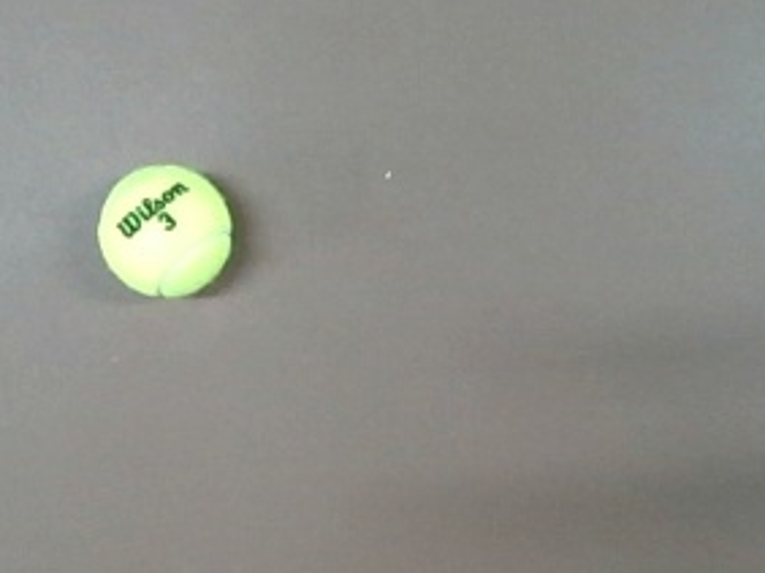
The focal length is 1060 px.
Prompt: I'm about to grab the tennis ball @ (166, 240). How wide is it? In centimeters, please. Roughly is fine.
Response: It measures about 7 cm.

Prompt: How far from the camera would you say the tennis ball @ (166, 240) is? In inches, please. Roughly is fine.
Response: That's 21 in.

